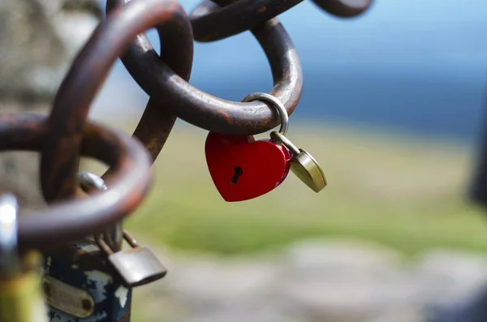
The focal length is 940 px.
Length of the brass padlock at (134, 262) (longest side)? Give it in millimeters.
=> The maximum extent of the brass padlock at (134, 262) is roughly 29 millimeters.
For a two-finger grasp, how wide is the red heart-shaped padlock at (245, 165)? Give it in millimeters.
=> A gripper closing on the red heart-shaped padlock at (245, 165) needs an opening of about 33 millimeters.
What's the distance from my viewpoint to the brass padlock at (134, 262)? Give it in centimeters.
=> The camera is separated from the brass padlock at (134, 262) by 34.8 centimeters.
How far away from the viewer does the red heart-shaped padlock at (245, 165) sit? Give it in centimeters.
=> Along the camera's viewing axis, the red heart-shaped padlock at (245, 165) is 37.3 centimeters out.
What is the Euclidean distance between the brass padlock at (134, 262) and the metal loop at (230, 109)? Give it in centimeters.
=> The direct distance between the brass padlock at (134, 262) and the metal loop at (230, 109) works out to 6.9 centimeters.
